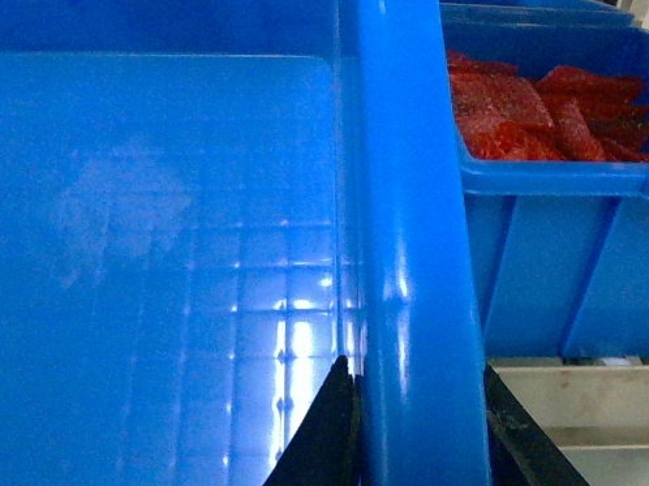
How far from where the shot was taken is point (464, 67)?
67.7cm

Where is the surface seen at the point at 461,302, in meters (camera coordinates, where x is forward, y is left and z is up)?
(0.077, -0.021, -0.009)

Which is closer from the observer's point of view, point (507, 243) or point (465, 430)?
point (465, 430)

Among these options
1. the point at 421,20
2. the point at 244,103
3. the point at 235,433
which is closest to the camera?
the point at 421,20

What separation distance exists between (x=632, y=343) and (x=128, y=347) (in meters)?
0.378

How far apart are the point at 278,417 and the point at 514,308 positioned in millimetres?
218

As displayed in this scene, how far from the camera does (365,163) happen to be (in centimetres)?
8.7

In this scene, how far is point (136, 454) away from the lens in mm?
214

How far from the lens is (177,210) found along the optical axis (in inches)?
10.30

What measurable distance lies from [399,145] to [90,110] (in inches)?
9.52

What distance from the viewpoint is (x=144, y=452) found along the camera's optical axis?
0.214 metres

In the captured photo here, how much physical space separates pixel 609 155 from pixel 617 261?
29.8 cm

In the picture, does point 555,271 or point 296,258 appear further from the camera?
point 555,271

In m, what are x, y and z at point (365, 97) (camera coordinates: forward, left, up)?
(0.092, -0.007, 0.026)

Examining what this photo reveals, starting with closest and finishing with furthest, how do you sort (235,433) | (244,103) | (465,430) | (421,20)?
(465,430)
(421,20)
(235,433)
(244,103)

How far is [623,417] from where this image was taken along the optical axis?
1.416 ft

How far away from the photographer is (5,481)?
0.212 m

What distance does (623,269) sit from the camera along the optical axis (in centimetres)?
35.4

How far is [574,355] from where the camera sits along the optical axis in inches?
15.96

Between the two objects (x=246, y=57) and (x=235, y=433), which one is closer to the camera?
(x=235, y=433)

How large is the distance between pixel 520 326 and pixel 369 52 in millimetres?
336

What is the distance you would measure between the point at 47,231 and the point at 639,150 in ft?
2.143

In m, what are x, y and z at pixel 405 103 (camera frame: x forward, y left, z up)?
(0.090, -0.014, 0.024)
